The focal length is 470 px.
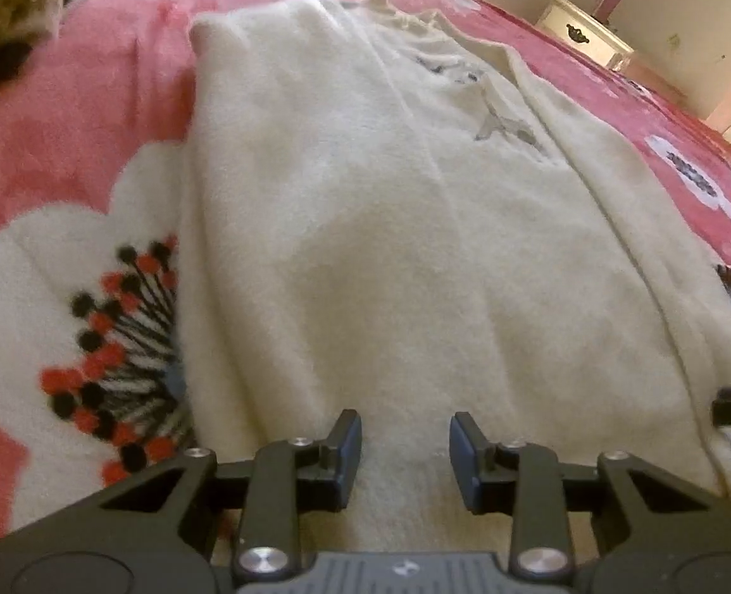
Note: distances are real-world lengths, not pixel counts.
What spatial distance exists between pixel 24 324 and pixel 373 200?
151 millimetres

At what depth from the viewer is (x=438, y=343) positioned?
0.176m

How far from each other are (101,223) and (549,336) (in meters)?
0.218

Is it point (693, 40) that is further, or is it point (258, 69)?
point (693, 40)

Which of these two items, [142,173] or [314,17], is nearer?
[142,173]

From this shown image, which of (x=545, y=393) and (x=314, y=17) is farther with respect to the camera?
(x=314, y=17)

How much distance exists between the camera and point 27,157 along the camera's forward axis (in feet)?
0.608

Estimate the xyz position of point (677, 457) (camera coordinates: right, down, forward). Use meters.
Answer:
(0.171, 0.088, 0.208)

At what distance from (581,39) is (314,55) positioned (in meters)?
1.496

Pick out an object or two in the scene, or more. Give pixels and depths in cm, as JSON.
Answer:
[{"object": "pink blanket", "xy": [52, 121], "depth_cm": 20.6}]

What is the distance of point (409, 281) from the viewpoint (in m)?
0.188

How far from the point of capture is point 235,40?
0.239m

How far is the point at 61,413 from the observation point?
129mm

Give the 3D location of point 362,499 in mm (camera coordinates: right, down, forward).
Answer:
(-2, 62, 136)

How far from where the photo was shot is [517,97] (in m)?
0.418

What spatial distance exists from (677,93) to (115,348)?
176.8 centimetres

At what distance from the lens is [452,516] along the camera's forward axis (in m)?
0.141

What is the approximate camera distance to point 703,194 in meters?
0.626
